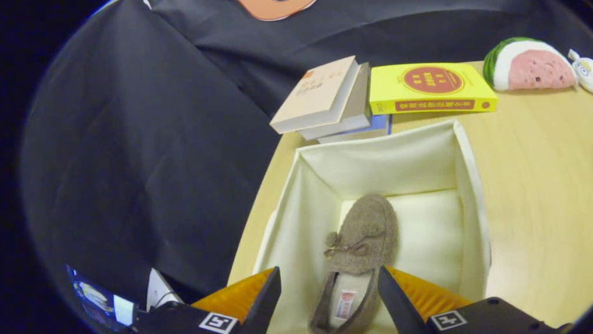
> is the boxed shoe at (x=355, y=266) closer than 6 in to the camera
(yes/no)
no
> How much further away from here is point (x=498, y=114) than the storage box at (x=473, y=199)? Use inches. Number only.
6.0
> What distance separates point (x=432, y=266) from the camera? Use inches. Number only.
7.6
